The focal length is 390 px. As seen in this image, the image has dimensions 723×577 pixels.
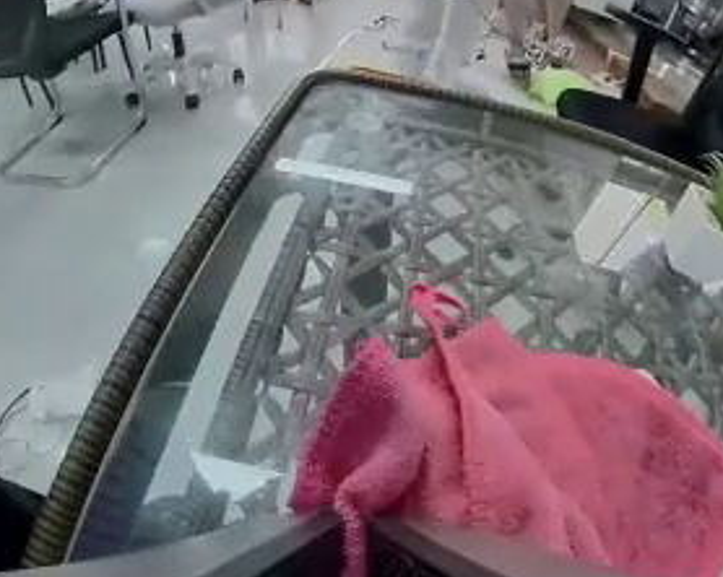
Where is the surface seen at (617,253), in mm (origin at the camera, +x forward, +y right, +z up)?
(252, 183, 28)

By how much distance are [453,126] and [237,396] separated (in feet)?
0.90

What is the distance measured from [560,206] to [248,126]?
1.43 meters

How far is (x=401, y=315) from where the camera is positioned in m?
0.20

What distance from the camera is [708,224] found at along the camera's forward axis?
0.20 meters

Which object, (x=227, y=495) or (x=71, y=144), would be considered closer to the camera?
(x=227, y=495)

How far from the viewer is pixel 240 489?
141 millimetres

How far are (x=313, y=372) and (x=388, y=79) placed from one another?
28.2cm

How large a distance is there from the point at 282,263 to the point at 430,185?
4.77 inches

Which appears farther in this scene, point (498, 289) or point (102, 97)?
point (102, 97)

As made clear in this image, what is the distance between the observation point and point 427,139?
300mm

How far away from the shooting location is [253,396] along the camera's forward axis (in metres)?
0.17

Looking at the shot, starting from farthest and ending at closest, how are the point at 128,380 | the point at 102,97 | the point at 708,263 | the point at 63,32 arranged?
the point at 102,97 > the point at 63,32 > the point at 708,263 > the point at 128,380

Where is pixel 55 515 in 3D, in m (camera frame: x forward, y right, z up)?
(0.110, -0.116, -0.083)

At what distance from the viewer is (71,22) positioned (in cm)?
113.6

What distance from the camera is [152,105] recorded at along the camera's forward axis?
1522 millimetres

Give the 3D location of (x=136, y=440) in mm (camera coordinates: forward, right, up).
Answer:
(144, -95, -63)

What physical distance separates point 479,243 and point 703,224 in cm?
15.0

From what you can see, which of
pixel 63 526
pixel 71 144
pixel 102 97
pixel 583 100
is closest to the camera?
pixel 63 526

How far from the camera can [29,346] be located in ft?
2.66

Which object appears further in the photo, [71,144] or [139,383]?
[71,144]

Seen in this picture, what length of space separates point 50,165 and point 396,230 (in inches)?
64.77

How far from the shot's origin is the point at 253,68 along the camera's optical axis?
1776 millimetres
